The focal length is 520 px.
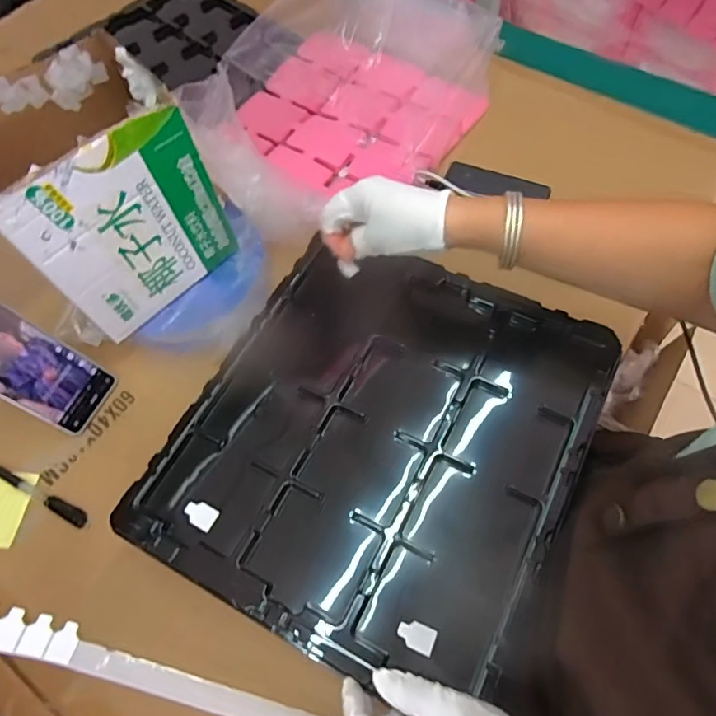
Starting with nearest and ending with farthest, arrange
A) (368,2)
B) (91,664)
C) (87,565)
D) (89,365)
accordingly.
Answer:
(91,664), (87,565), (89,365), (368,2)

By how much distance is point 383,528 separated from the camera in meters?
0.425

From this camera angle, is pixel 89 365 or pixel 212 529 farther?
pixel 89 365

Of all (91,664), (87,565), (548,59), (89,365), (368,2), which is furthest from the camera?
(548,59)

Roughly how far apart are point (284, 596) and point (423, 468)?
154mm

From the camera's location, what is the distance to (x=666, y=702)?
256 mm

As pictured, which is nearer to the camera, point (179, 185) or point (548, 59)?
point (179, 185)

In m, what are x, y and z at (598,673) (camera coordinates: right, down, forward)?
(0.145, 0.189, 0.301)

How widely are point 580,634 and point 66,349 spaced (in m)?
0.542

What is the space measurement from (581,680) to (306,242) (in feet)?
1.704

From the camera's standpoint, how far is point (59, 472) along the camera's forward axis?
0.551m

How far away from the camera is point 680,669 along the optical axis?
0.258 m

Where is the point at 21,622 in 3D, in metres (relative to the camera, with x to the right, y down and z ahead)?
(-0.253, 0.201, 0.394)

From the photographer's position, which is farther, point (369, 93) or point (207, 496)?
point (369, 93)

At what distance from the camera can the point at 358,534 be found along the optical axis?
0.425 metres

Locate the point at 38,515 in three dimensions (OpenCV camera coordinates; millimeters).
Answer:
(-320, 159, 525)

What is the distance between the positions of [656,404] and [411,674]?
26.35 inches

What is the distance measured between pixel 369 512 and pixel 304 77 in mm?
663

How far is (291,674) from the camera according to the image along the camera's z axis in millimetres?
473

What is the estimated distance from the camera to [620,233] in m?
0.395

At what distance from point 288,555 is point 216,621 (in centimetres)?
13.5

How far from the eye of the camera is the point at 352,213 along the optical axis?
17.43 inches

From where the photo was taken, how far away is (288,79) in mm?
785
